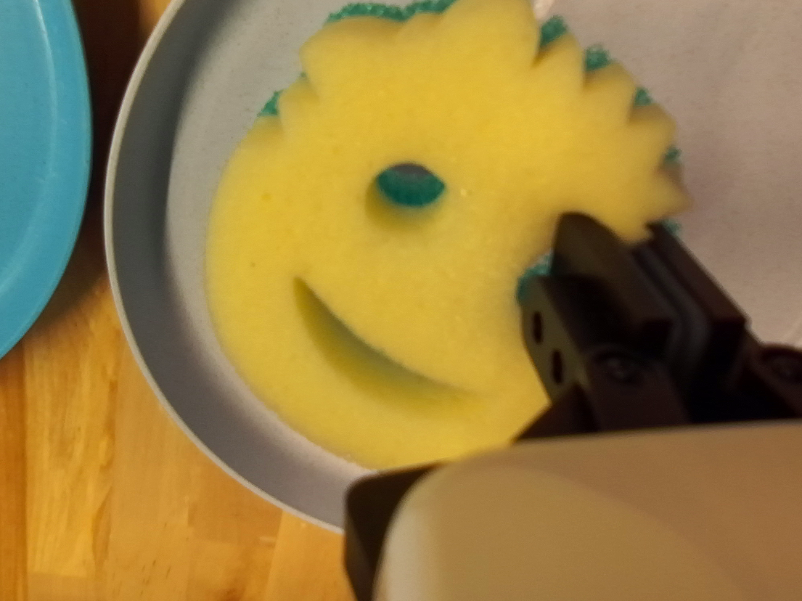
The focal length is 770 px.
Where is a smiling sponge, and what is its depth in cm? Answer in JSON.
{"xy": [459, 128], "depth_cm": 14.1}
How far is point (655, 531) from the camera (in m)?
0.069
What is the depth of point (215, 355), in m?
0.275
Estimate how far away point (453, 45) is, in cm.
13.4
